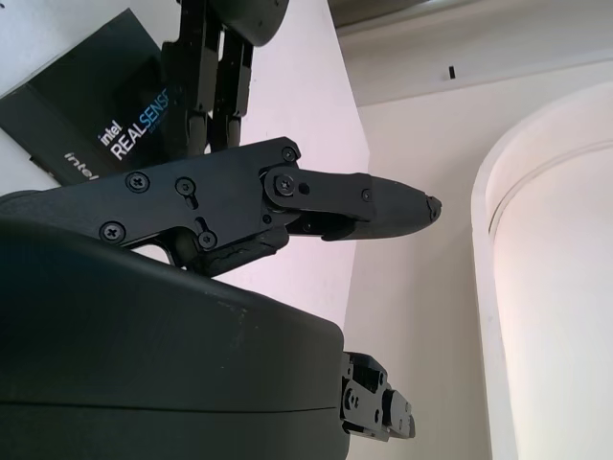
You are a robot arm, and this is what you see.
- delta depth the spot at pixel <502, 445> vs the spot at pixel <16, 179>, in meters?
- The front-to-back separation from the spot at pixel <16, 179> back to the spot at pixel <502, 445> is 0.418 m.
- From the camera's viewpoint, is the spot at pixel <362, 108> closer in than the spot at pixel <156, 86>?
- Nope
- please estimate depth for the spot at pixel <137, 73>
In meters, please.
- From where the picture was taken, the spot at pixel <137, 73> is about 0.240 m away.
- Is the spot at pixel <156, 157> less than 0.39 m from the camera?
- Yep
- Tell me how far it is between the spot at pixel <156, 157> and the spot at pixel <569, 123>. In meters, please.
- Going straight from the spot at pixel <156, 157> to the spot at pixel <569, 123> covers 1.029 m.
